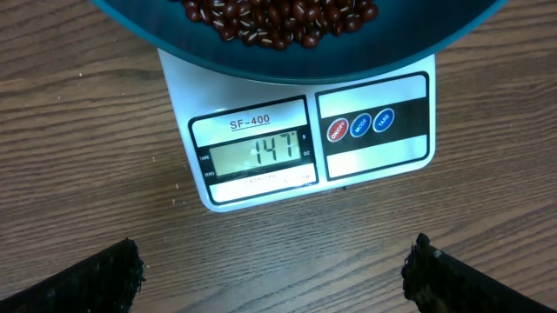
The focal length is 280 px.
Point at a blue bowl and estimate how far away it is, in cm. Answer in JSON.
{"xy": [416, 26], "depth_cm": 10.5}
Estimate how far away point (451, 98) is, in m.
0.193
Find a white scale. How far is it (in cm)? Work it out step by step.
Position in the image: (285, 142)
Edge pixels: (179, 130), (434, 136)
Apparent size = sqrt((434 - 179)**2 + (136 - 130)**2) = 255 px
True size ~ 15.7 cm
Distance = focal length * true size / apparent size = 280 * 15.7 / 255 = 17.2 cm
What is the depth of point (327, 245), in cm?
20.7
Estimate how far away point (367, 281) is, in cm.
21.5
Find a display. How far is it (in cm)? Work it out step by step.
Position in the image: (264, 151)
Edge pixels: (213, 162), (298, 144)
Apparent size = sqrt((298 - 213)**2 + (162 - 144)**2) = 87 px
True size ~ 5.2 cm
Distance = focal length * true size / apparent size = 280 * 5.2 / 87 = 16.7 cm
